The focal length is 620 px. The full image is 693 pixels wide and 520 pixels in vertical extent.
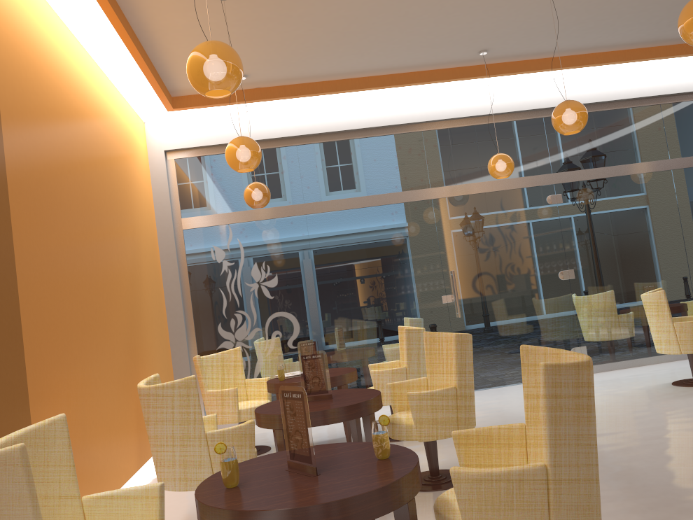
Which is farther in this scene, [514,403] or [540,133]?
[540,133]

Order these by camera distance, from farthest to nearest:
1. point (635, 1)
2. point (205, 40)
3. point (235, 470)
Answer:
point (635, 1)
point (205, 40)
point (235, 470)

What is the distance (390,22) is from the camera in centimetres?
613

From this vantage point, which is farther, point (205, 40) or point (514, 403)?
point (514, 403)

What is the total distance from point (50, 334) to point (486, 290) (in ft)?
17.9

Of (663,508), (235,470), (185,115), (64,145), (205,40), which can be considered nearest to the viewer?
(235,470)

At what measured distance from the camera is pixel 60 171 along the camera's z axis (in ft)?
14.8

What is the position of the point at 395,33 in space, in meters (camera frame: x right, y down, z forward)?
(0.50, -2.34, 6.42)

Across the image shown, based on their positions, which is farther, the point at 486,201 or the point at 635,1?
the point at 486,201

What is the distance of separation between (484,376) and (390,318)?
1391 mm

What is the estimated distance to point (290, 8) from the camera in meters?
5.59

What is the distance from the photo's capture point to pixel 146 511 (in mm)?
2528

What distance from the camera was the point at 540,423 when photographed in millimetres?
2681

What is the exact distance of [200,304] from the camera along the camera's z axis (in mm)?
7663

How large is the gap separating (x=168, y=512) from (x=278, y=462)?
2272 millimetres

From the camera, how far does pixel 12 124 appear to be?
379 cm

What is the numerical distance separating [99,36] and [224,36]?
1.15 m

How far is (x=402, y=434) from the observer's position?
4169 millimetres

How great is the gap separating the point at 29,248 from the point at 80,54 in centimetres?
239

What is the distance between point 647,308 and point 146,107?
5986mm

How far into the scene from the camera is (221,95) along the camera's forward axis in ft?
11.2

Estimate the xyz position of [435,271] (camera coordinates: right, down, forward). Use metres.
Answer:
(1.14, 0.14, 7.93)

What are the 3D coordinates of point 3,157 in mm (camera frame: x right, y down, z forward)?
(-1988, -593, 3597)
